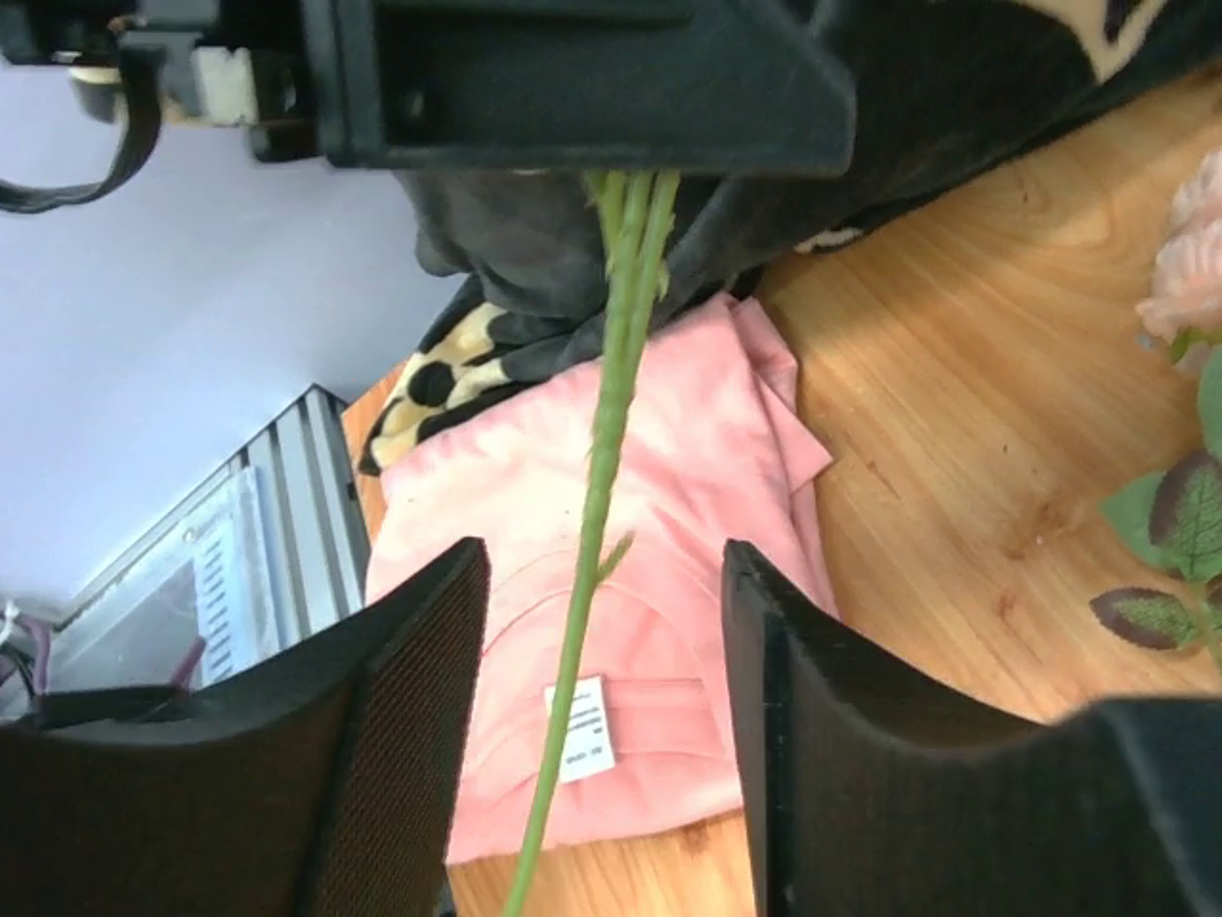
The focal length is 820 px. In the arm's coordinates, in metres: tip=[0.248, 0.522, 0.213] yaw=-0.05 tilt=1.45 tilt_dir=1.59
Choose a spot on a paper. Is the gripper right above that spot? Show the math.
Paper: at (587, 755)
Where the gripper would land: (879, 757)
Offset right in the picture ≈ -0.109 m
Offset up in the picture ≈ 0.008 m
Picture right, in the arm's axes = (cos(yaw), sin(yaw)) = (cos(-0.05), sin(-0.05)) = (0.999, -0.050)
Picture up, in the arm's axes = (-sin(yaw), cos(yaw)) = (0.050, 0.999)
Move = offset right * picture right + offset up * picture up = -0.109 * (0.999, -0.050) + 0.008 * (0.050, 0.999) = (-0.108, 0.013) m
New position = tip + move = (0.248, 0.522) + (-0.108, 0.013) = (0.140, 0.535) m
Length of the move = sqrt((-0.108)^2 + 0.013^2) = 0.109 m
Lined up (within 0.02 m)? 0.109 >= 0.02, so no
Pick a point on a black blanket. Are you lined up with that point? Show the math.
Black blanket: at (986, 75)
Where the gripper would land: (879, 757)
Offset right in the picture ≈ 0.094 m
Offset up in the picture ≈ 0.209 m
Picture right, in the arm's axes = (cos(yaw), sin(yaw)) = (cos(-0.05), sin(-0.05)) = (0.999, -0.050)
Picture up, in the arm's axes = (-sin(yaw), cos(yaw)) = (0.050, 0.999)
Move = offset right * picture right + offset up * picture up = 0.094 * (0.999, -0.050) + 0.209 * (0.050, 0.999) = (0.104, 0.204) m
New position = tip + move = (0.248, 0.522) + (0.104, 0.204) = (0.352, 0.726) m
Length of the move = sqrt(0.104^2 + 0.204^2) = 0.229 m
Lined up (within 0.02 m)? 0.229 >= 0.02, so no
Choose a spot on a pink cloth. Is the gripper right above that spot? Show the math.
Pink cloth: at (726, 457)
Where the gripper would land: (879, 757)
Offset right in the picture ≈ -0.038 m
Offset up in the picture ≈ 0.118 m
Picture right, in the arm's axes = (cos(yaw), sin(yaw)) = (cos(-0.05), sin(-0.05)) = (0.999, -0.050)
Picture up, in the arm's axes = (-sin(yaw), cos(yaw)) = (0.050, 0.999)
Move = offset right * picture right + offset up * picture up = -0.038 * (0.999, -0.050) + 0.118 * (0.050, 0.999) = (-0.032, 0.120) m
New position = tip + move = (0.248, 0.522) + (-0.032, 0.120) = (0.216, 0.642) m
Length of the move = sqrt((-0.032)^2 + 0.120^2) = 0.124 m
Lined up (within 0.02 m)? 0.124 >= 0.02, so no
